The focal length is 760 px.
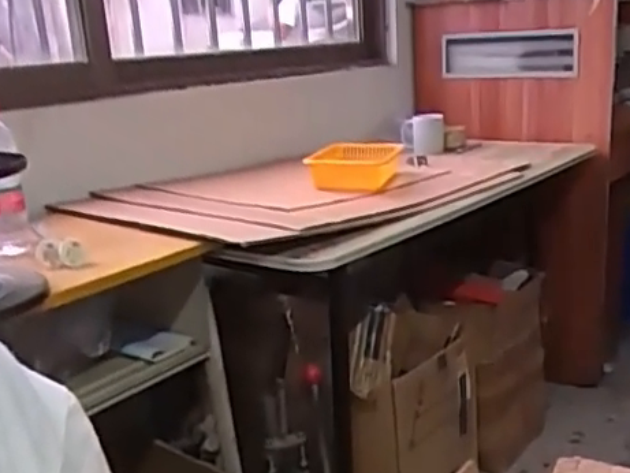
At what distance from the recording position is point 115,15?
184.6cm

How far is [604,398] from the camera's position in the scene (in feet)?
7.21

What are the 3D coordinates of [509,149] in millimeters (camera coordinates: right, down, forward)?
(561, -251, 2177)

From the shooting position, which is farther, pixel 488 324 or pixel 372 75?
pixel 372 75

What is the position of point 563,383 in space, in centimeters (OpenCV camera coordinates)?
(79.4, 46.9, 236.4)

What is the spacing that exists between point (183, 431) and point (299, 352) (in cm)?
27.8

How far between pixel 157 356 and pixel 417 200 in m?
0.58

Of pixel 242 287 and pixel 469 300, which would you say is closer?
pixel 242 287

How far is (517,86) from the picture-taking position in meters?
2.24

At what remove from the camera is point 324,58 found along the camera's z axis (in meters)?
1.99

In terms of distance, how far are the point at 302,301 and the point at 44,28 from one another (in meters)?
0.83

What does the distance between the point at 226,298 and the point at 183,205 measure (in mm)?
239

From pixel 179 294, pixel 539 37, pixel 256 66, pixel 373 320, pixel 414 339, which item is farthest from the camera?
pixel 539 37

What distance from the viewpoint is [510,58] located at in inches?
87.81

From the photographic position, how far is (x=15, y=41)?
1.73 metres

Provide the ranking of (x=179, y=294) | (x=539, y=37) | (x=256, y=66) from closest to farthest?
(x=179, y=294)
(x=256, y=66)
(x=539, y=37)

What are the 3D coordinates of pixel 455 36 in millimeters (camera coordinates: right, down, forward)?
(438, -622, 2364)

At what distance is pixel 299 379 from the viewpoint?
4.805 feet

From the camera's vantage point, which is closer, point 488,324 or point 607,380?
point 488,324

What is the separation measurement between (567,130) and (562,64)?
18.9cm

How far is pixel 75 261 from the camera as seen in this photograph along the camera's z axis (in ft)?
3.58

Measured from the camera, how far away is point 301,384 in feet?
4.80

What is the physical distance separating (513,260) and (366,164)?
2.470 feet
